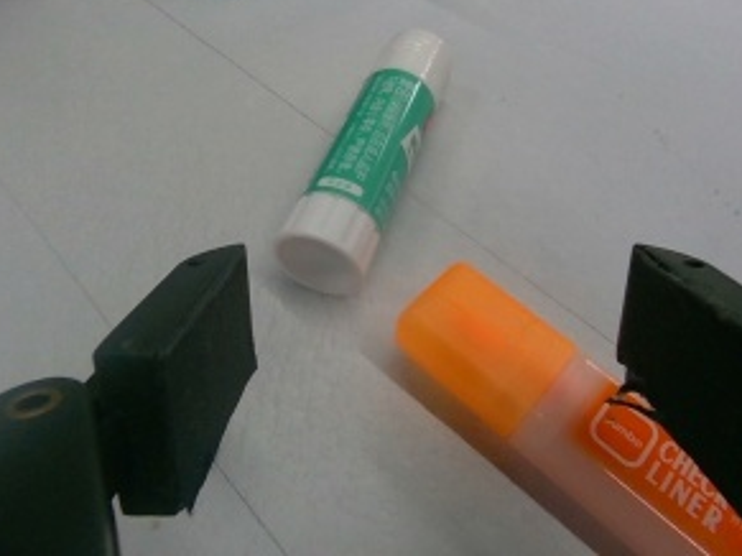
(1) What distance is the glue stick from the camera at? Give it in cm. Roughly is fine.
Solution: 15 centimetres
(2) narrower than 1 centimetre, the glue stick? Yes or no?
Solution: no
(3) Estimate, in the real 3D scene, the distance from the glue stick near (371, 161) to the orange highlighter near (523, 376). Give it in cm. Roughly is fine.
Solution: 7 centimetres
